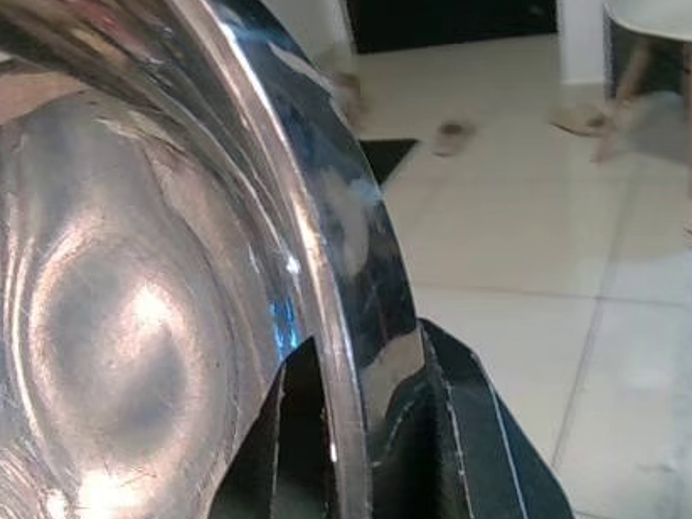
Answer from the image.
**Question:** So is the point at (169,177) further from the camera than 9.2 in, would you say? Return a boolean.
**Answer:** false

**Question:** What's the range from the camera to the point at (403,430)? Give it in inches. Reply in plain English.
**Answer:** In camera coordinates, the point at (403,430) has a depth of 2.8 in.

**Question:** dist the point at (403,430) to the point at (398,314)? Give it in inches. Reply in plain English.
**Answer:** As the crow flies, the point at (403,430) to the point at (398,314) is 0.5 in.

